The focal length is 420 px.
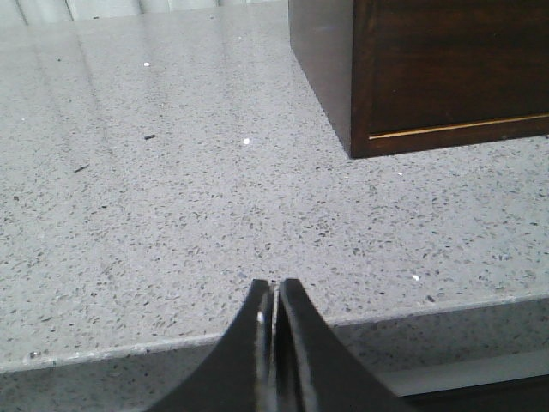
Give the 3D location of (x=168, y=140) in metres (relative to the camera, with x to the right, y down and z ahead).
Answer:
(-0.076, -0.035, 0.302)

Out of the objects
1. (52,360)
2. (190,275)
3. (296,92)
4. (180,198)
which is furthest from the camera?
(296,92)

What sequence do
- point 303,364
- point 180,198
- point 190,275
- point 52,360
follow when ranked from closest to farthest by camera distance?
1. point 303,364
2. point 52,360
3. point 190,275
4. point 180,198

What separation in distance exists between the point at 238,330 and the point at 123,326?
0.346 ft

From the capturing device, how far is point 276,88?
367 millimetres

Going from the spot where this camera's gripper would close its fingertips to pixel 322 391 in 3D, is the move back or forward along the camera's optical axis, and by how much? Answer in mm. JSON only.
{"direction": "back", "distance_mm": 51}

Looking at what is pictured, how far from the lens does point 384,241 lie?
0.198 m

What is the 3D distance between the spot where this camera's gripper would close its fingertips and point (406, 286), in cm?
8.1

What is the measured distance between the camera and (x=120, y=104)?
0.368m

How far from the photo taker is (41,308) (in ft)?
0.597

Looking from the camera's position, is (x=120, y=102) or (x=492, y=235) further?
(x=120, y=102)

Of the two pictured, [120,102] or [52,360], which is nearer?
[52,360]

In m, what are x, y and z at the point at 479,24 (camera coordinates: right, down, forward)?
(0.106, -0.086, 0.223)

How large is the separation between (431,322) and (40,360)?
0.150 m

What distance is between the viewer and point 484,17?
0.221 m

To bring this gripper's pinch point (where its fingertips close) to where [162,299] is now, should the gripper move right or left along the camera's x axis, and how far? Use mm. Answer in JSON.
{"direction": "left", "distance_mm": 47}

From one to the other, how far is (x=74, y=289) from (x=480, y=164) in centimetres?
22.1

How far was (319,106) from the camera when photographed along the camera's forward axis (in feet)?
1.084

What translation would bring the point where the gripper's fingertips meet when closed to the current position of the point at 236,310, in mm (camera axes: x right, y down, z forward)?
(-15, 16, 56)

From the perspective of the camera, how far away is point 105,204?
0.242m

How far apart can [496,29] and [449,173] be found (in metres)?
0.079

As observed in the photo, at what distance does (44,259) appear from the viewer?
0.681ft

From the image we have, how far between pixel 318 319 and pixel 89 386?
0.123m

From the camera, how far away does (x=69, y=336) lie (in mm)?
169

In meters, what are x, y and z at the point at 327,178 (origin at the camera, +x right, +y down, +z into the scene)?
(0.030, -0.006, 0.245)

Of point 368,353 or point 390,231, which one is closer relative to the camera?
point 368,353

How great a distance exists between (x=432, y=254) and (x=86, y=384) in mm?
153
